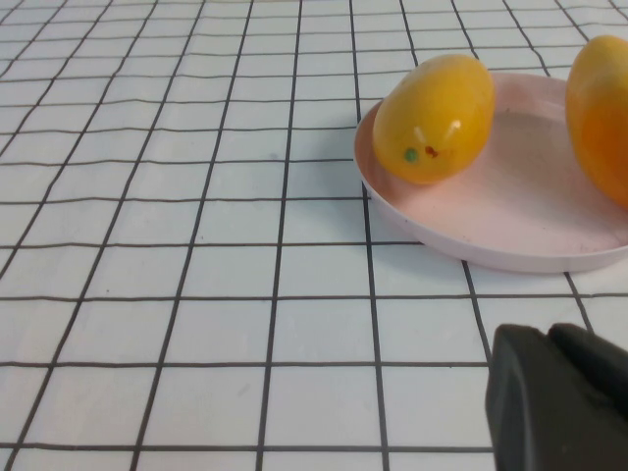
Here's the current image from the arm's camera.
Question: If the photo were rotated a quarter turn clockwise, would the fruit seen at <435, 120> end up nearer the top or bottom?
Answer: bottom

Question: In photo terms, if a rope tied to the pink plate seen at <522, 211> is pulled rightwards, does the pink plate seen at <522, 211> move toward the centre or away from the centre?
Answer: away from the centre

